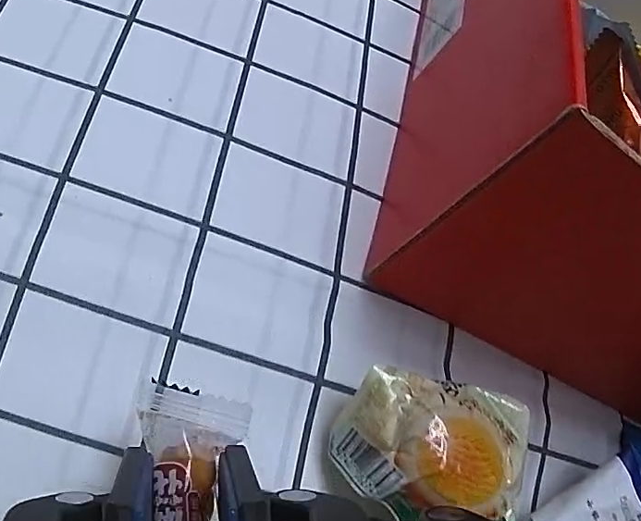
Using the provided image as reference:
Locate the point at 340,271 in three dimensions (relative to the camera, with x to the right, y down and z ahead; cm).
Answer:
(0.7, 0.4, 23.9)

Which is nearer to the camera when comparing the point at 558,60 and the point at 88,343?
the point at 558,60

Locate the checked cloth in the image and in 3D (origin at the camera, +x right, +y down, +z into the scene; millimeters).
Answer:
[5,144], at (-100, -39, 204)

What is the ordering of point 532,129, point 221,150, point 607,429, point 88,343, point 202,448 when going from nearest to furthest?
point 202,448 → point 532,129 → point 88,343 → point 221,150 → point 607,429

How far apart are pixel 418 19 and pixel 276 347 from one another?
0.610ft

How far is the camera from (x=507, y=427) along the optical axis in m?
0.207

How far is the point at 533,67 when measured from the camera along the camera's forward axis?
18.3 cm

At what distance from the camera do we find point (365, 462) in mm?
196

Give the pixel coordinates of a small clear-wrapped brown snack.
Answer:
(183, 515)

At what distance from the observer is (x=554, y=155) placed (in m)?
0.165

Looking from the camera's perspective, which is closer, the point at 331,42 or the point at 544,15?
the point at 544,15

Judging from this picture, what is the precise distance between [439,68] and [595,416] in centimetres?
15.1

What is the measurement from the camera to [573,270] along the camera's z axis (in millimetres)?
199

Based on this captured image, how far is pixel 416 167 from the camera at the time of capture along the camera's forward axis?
0.786 feet

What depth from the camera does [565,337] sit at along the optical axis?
234mm

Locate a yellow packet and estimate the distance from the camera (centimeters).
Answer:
(429, 452), 19.0 centimeters

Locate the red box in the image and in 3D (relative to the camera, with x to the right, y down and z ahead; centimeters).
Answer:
[608, 282], at (8.8, 0.6, 19.9)

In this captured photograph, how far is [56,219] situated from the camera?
0.664 feet

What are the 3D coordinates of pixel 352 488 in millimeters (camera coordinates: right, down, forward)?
(11, 68, 202)

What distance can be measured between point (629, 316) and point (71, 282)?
6.91 inches

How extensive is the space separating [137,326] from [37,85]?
0.092 meters
